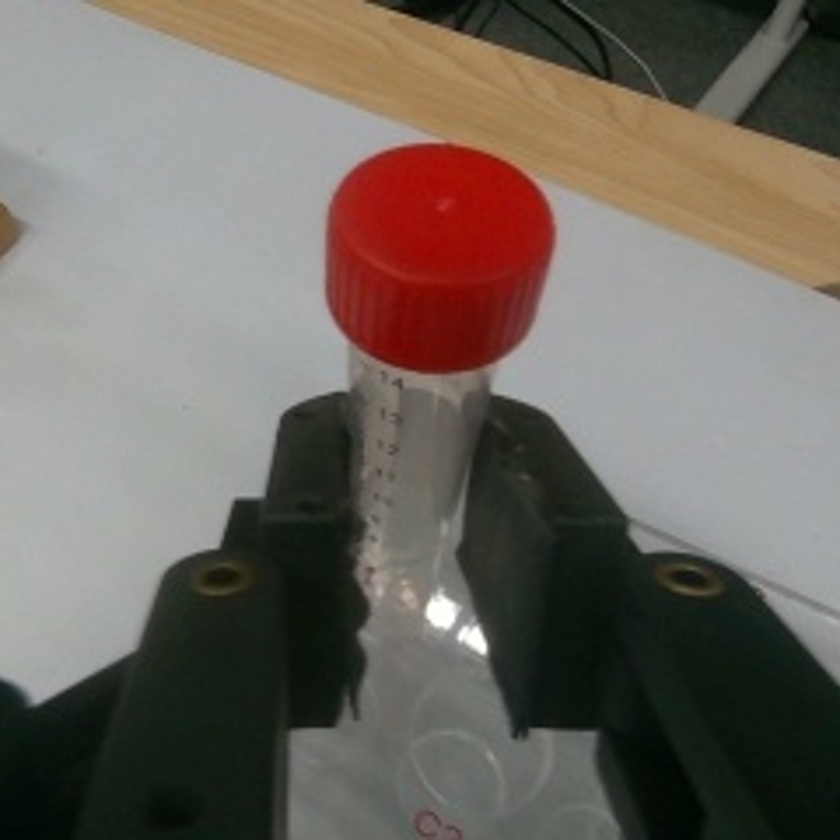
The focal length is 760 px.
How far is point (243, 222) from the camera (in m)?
0.252
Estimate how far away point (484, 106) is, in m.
0.316
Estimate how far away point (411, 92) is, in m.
0.323
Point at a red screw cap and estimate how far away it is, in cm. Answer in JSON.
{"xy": [442, 257], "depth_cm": 5.7}
